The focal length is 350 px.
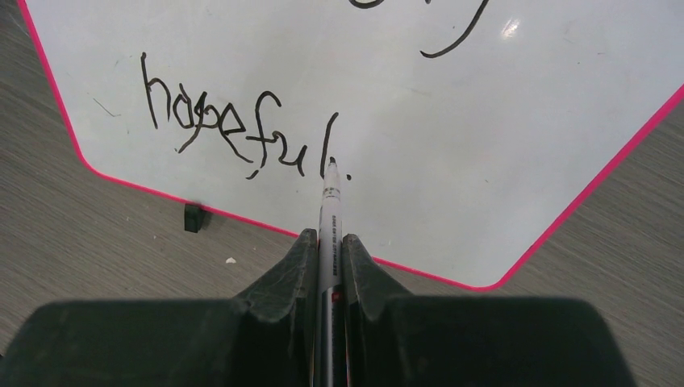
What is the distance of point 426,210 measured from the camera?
11.21 inches

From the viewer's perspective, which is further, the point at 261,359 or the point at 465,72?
the point at 465,72

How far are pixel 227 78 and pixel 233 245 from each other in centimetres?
18.0

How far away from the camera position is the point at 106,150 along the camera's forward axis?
0.317 metres

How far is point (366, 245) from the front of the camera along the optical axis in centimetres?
32.7

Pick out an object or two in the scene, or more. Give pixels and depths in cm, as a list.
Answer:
- white marker (330, 218): 14.8 cm

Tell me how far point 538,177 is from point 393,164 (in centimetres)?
10.3

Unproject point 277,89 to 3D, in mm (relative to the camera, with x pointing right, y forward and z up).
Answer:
(-43, 244, 75)

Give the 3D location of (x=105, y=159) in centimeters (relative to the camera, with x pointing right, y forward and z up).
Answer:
(-21.9, 32.5, 3.6)

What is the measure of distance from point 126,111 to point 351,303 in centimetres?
28.7

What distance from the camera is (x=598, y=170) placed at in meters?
0.234

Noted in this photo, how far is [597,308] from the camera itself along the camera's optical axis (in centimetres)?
36.6

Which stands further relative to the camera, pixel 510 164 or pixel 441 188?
pixel 441 188

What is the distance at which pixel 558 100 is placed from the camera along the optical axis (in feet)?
0.691

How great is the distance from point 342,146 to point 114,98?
18.8cm

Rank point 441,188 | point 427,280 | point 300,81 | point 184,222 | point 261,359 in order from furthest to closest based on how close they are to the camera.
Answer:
1. point 427,280
2. point 184,222
3. point 441,188
4. point 300,81
5. point 261,359

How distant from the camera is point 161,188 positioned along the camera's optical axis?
0.336 metres

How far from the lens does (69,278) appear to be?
35.4 centimetres
